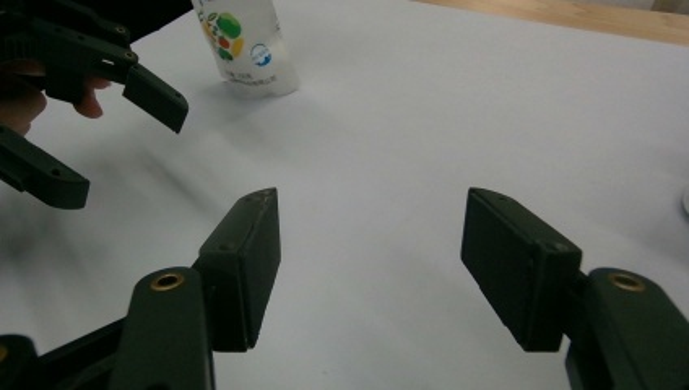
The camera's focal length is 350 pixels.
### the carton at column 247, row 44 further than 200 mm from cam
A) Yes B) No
A

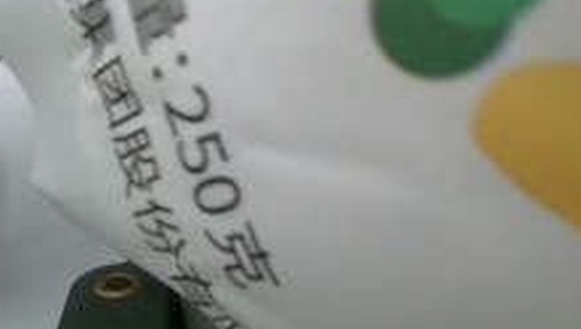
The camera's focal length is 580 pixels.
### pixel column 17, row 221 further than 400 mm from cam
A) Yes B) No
B

